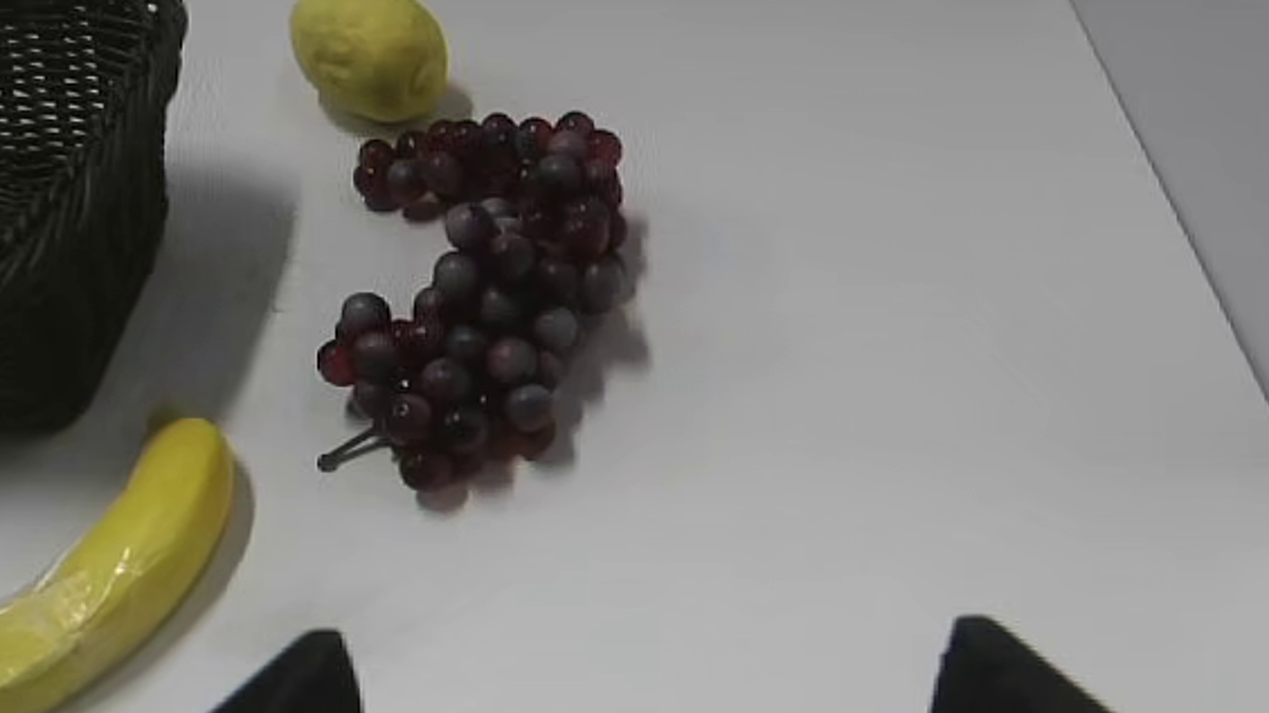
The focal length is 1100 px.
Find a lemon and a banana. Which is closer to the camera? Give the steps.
Lemon: pixel (370, 50), depth ~ 47.1 cm
Banana: pixel (86, 597), depth ~ 33.9 cm
Depths: 33.9 < 47.1
Closer to the camera: banana
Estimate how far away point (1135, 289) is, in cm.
45.8
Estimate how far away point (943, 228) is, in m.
0.479
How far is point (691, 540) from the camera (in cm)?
38.6
